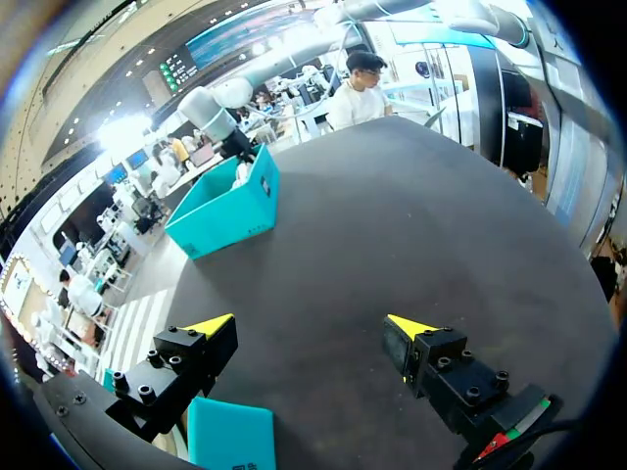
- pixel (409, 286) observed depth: 28 cm.
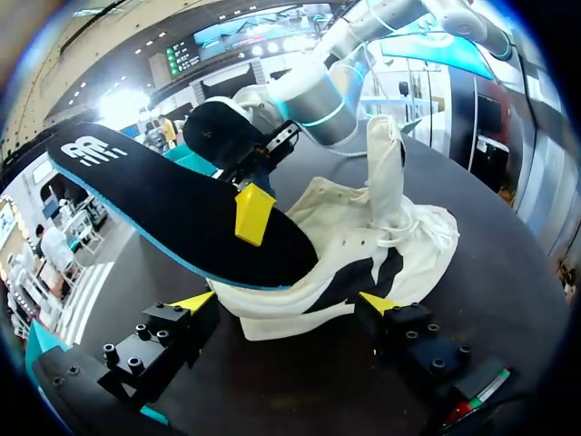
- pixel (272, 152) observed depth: 18 cm.
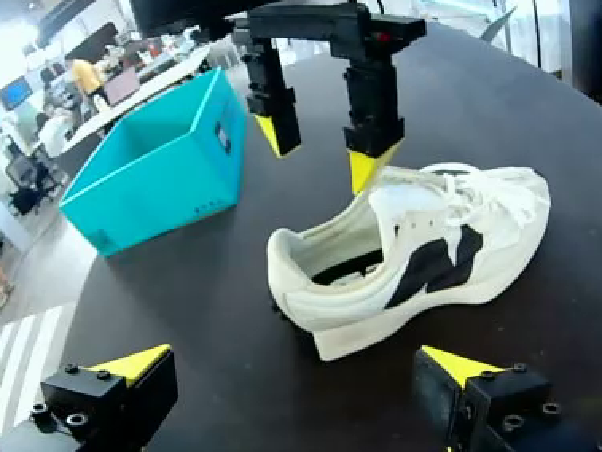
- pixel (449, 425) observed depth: 8 cm.
